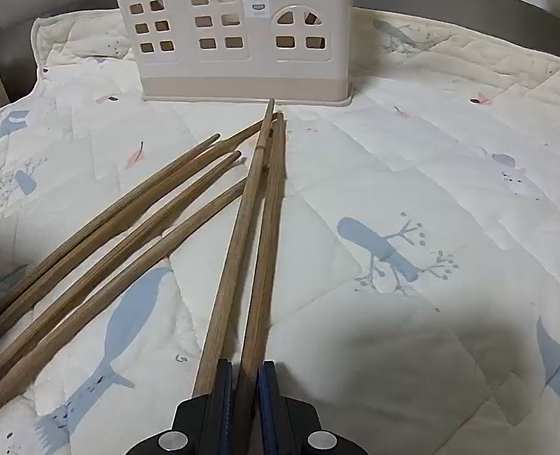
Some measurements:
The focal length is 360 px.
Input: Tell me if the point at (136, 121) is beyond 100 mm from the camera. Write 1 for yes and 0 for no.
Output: 1
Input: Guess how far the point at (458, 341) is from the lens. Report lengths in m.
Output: roughly 0.13 m
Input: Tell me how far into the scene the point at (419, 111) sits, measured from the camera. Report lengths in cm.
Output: roughly 28 cm
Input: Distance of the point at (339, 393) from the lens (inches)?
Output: roughly 5 in
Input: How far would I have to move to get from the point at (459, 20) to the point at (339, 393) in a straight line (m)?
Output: roughly 0.36 m
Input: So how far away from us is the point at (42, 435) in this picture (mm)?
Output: roughly 100 mm
